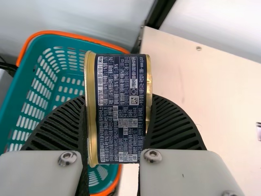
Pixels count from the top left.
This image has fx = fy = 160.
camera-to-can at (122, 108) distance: 116 mm
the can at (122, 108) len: 82 mm
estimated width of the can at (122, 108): 46 mm
